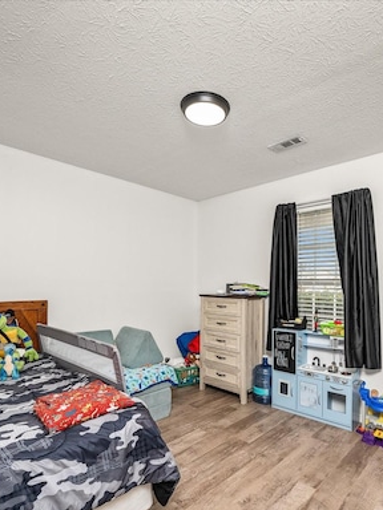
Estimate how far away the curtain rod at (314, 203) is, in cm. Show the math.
Edges: (297, 208), (331, 200)
True size ≈ 38.1 cm
Size in the image = sqrt((331 - 297)^2 + (208 - 200)^2) = 35 px
Focal length ≈ 320 px
Distance = focal length * true size / size in the image = 320 * 38.1 / 35 = 348.3 cm
